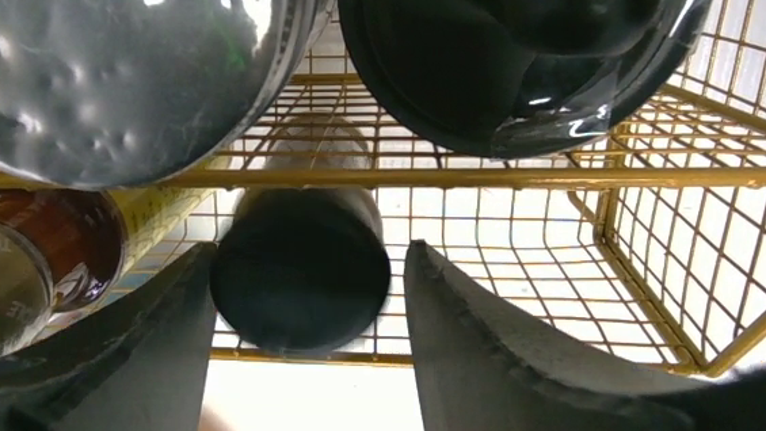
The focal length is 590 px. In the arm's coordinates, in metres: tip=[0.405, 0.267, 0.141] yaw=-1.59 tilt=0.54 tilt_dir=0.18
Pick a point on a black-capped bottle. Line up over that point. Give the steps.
Black-capped bottle: pixel (300, 264)
Where the gripper would land: (311, 251)
Error right in the picture ≈ 0.001 m
Error up in the picture ≈ 0.011 m, ignoring height (the point only appears below the landing spot because of the viewpoint)
Picture right, in the arm's axes = (cos(yaw), sin(yaw)) = (cos(-1.59), sin(-1.59)) = (-0.019, -1.000)
Picture up, in the arm's axes = (-sin(yaw), cos(yaw)) = (1.000, -0.019)
Move = error right × picture right + error up × picture up = 0.001 × (-0.019, -1.000) + 0.011 × (1.000, -0.019) = (0.011, -0.001) m
New position = tip + move = (0.405, 0.267) + (0.011, -0.001) = (0.416, 0.266) m
Distance to move = √(0.011² + (-0.001)²) = 0.011 m
Lined up to begin with (within 0.02 m)? 0.011 < 0.02, so yes
